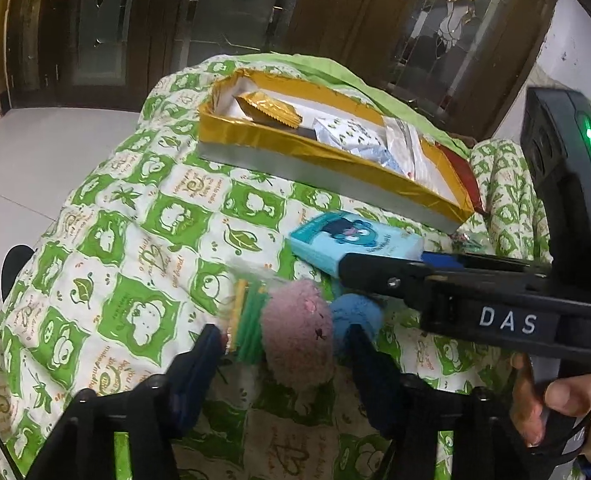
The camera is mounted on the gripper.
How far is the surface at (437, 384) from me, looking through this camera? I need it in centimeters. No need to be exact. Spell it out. Fifteen centimetres.
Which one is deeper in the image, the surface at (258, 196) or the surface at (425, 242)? The surface at (425, 242).
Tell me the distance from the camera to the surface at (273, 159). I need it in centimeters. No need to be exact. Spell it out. Twenty-one centimetres.
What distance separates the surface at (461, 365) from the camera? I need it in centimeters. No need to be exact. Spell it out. Sixteen centimetres.
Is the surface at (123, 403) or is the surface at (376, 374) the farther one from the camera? The surface at (376, 374).
